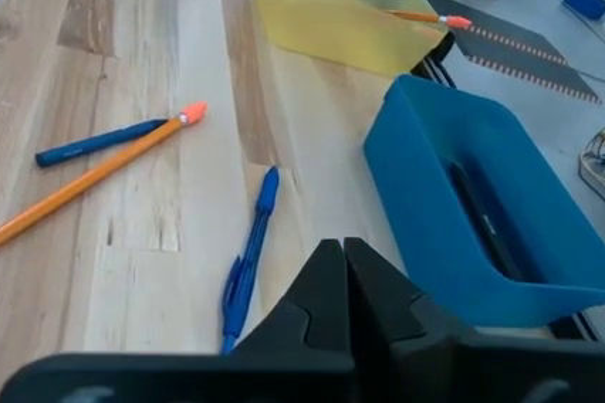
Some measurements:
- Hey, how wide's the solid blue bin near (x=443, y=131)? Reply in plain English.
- roughly 193 mm
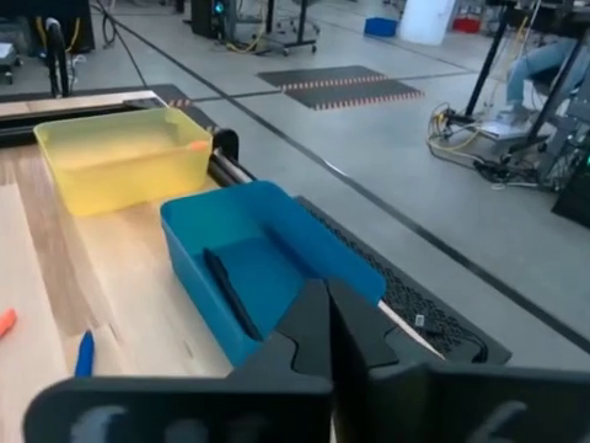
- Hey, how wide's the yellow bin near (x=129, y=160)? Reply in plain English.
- roughly 177 mm
